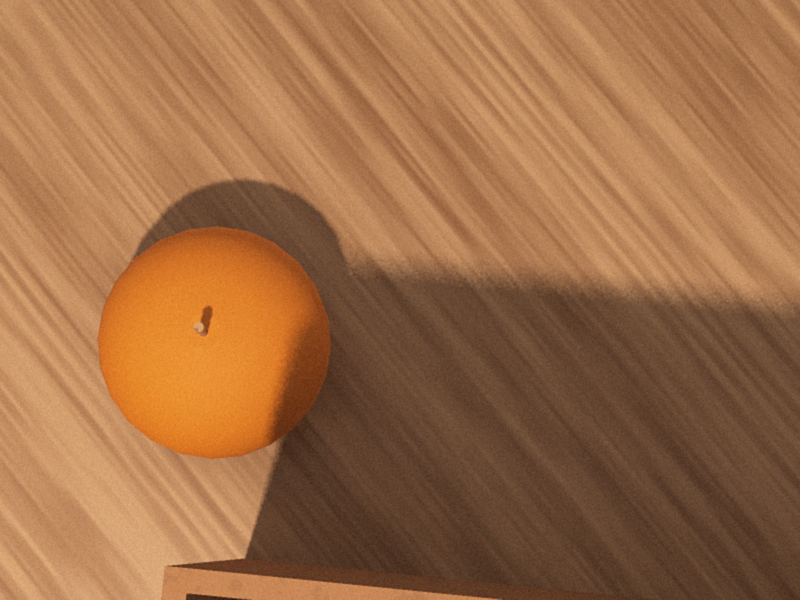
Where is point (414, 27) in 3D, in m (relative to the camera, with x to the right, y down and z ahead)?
(0.004, -0.078, 0.562)

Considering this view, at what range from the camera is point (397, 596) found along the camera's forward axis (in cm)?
37.5

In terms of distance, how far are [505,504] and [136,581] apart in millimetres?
104

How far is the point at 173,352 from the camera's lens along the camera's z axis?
0.496 meters

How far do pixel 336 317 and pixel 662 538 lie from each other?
0.358ft

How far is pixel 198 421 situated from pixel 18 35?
136mm

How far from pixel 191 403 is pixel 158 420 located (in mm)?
12

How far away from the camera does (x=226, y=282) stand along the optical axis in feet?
1.638

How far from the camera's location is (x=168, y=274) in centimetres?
50.2

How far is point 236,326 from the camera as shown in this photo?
49.6 cm

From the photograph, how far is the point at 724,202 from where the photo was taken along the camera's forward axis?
55.5 cm

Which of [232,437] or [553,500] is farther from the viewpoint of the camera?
[553,500]

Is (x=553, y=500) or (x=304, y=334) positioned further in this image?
(x=553, y=500)

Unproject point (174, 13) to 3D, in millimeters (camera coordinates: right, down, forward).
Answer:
(-64, -82, 564)

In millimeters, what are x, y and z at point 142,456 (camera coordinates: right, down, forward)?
(-72, 43, 548)

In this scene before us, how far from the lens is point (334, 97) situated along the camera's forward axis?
0.560 metres

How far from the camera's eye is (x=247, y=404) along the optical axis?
50.0 cm

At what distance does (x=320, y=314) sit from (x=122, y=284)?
52mm

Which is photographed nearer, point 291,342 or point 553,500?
point 291,342

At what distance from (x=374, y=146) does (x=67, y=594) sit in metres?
0.151

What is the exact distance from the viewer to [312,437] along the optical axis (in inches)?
21.60
